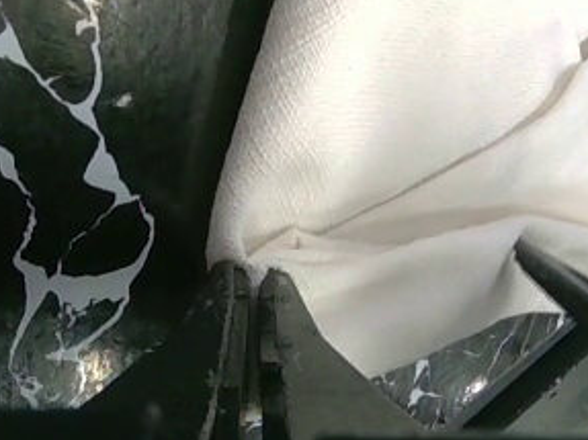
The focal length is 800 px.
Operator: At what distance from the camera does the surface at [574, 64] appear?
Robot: ~215 millimeters.
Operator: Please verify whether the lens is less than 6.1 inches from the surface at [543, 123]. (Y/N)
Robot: N.
